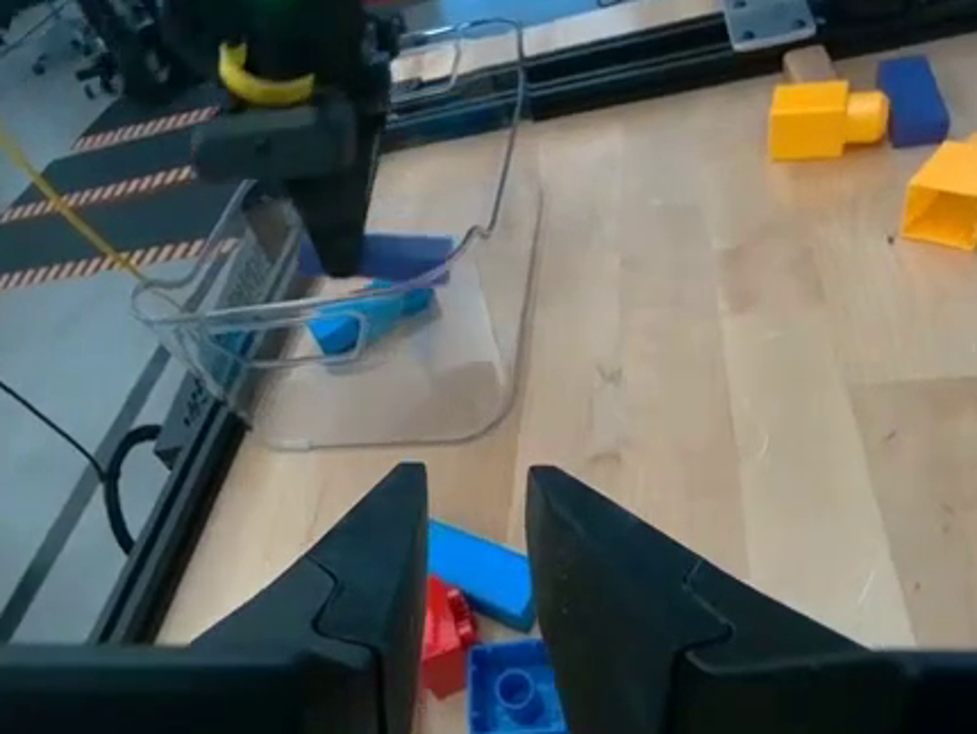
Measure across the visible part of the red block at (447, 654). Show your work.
Actual size: about 3.8 cm
Edges: (444, 696), (453, 590)
Size in pixels = sqrt((453 - 444)^2 + (696 - 590)^2) = 106 px
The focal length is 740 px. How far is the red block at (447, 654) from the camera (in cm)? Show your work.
Depth = focal length * actual size / size in pixels = 740 * 3.8 / 106 = 26.5 cm
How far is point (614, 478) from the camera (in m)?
0.316
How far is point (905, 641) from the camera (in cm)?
23.7
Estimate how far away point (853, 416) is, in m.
0.299
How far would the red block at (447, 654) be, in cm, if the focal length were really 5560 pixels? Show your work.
Depth = focal length * actual size / size in pixels = 5560 * 3.8 / 106 = 199.3 cm
